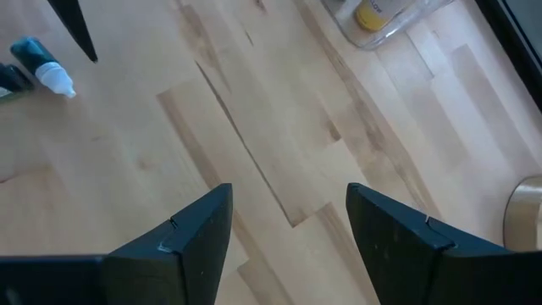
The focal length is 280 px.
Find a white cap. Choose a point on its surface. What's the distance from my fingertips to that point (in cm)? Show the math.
Where the fingertips would meet: at (297, 199), depth ≈ 10.9 cm
White cap: at (52, 74), depth ≈ 18.9 cm
Ahead = object depth - fingertip depth = 18.9 - 10.9 = 8.0 cm
Right of the fingertips ≈ -16.2 cm
Down from the fingertips ≈ -7.2 cm
Straight-line distance = √(ahead² + right² + down²) = √(8.0² + (-16.2)² + (-7.2)²) = 19.4 cm
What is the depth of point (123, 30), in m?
0.227
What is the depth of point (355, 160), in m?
0.267
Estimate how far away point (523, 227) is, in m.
0.291
